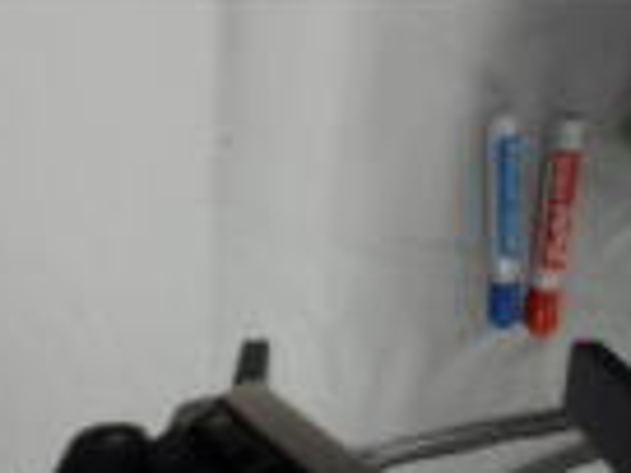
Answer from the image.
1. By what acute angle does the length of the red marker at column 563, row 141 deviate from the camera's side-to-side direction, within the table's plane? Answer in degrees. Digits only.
88
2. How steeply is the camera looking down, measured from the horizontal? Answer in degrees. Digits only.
74
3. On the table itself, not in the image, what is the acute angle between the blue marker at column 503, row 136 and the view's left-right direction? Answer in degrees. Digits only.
87
